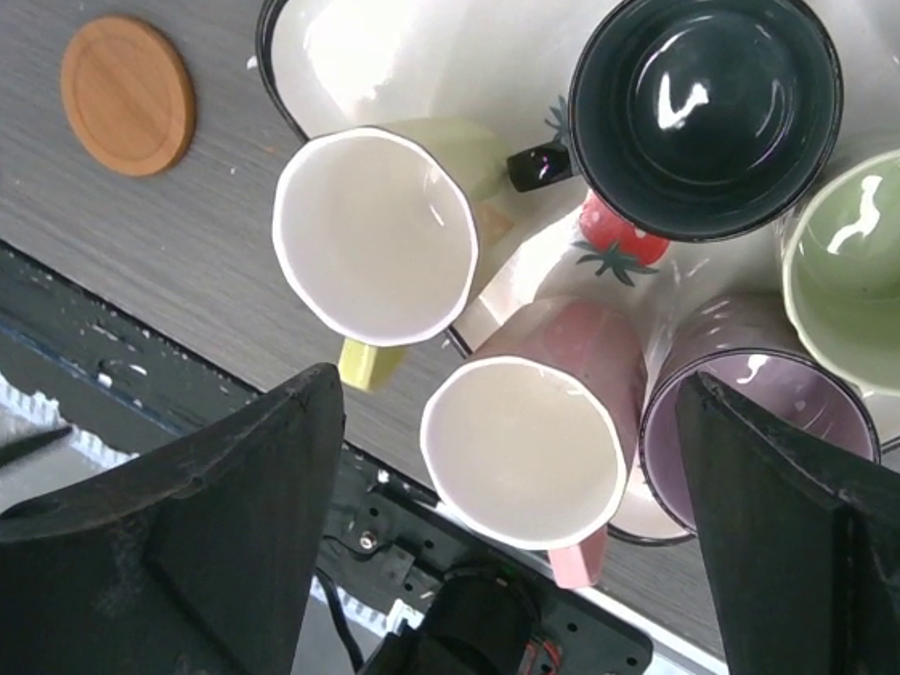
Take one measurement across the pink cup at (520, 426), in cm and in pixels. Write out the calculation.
Real span ≈ 8.0 cm
Endpoints: (430, 399), (631, 460)
Span in the image = sqrt((631 - 430)^2 + (460 - 399)^2) = 210 px
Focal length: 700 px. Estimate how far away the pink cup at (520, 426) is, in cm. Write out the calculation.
Depth = focal length * real span / span in the image = 700 * 8.0 / 210 = 26.7 cm
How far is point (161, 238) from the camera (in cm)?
43.0
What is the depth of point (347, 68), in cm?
35.6
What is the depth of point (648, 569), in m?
0.401
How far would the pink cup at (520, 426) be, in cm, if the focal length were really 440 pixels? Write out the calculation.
Depth = focal length * real span / span in the image = 440 * 8.0 / 210 = 16.8 cm
